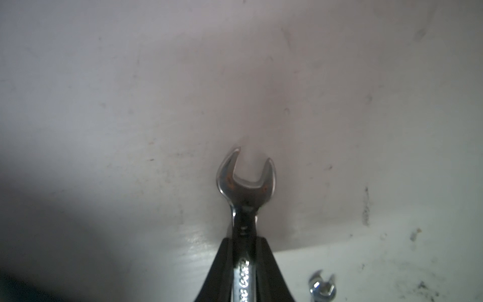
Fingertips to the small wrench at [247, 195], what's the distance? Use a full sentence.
Distance from the claw tips to the small wrench at [247, 195] is estimated at 31 mm.
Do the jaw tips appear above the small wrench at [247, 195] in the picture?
No.
